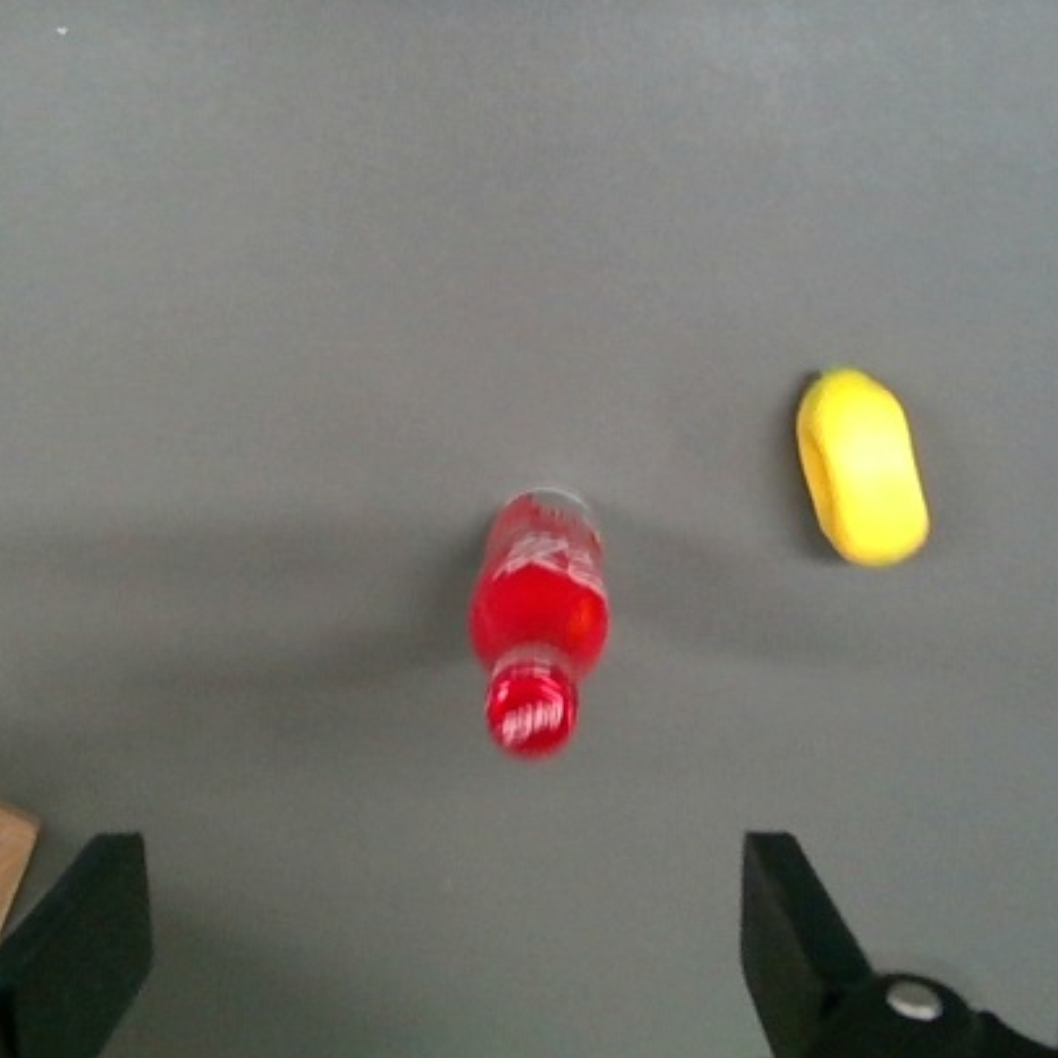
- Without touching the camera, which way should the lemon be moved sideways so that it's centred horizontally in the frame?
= left
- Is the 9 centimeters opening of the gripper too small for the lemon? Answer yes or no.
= No.
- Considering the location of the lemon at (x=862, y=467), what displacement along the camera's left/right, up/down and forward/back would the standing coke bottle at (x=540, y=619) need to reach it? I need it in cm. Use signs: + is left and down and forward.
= [-13.2, -5.3, 6.8]
